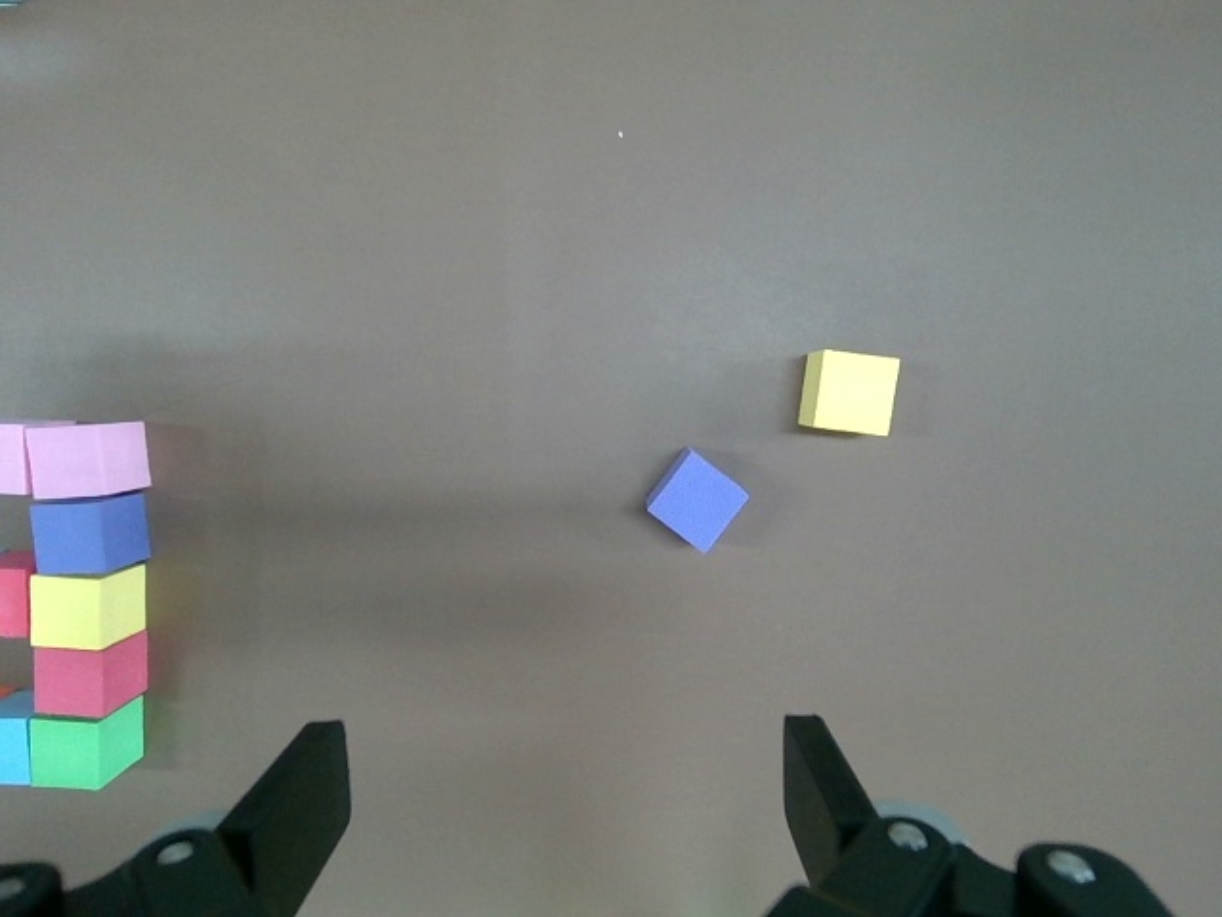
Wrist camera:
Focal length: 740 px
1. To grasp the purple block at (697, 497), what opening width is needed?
6.6 cm.
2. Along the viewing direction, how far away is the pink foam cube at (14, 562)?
64.2 cm.
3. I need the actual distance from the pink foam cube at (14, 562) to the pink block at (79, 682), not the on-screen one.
12.3 cm.
